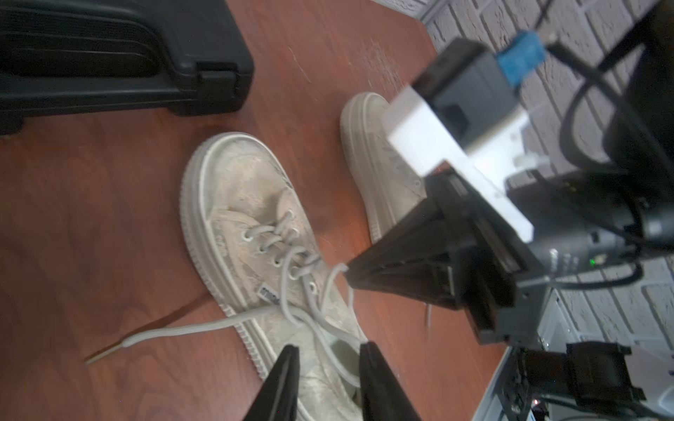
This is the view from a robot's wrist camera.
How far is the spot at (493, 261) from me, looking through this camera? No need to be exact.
13 centimetres from the camera.
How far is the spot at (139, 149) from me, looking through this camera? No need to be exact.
20 centimetres from the camera.
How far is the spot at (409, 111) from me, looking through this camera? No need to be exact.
10 centimetres from the camera.
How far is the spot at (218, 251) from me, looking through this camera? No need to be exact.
17 centimetres from the camera.
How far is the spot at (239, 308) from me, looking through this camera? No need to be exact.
18 centimetres from the camera.
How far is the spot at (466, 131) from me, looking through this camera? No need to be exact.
10 centimetres from the camera.
